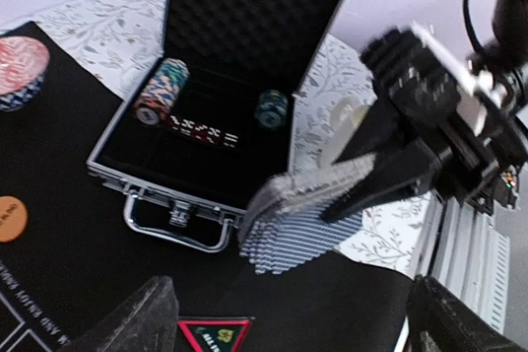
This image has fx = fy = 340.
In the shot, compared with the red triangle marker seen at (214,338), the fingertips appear higher.
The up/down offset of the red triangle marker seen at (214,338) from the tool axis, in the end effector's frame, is 7 inches down.
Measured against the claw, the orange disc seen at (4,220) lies left.
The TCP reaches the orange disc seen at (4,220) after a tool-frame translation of 11 inches left, 4 inches down and 4 inches forward.
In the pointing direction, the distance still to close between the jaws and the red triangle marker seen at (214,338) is 3 inches.
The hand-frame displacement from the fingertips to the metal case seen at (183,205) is 4 inches left, 4 inches down and 7 inches forward.
